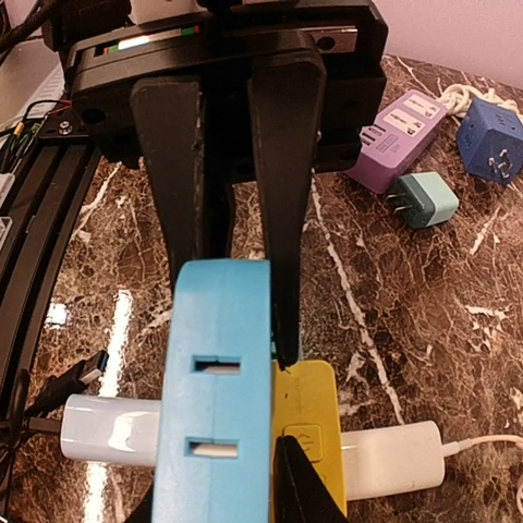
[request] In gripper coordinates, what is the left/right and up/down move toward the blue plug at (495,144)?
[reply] Move the gripper 9.7 in to the right and 2.6 in up.
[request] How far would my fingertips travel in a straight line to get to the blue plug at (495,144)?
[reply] That's about 14.0 in.
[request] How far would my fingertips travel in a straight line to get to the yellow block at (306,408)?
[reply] That's about 1.2 in.
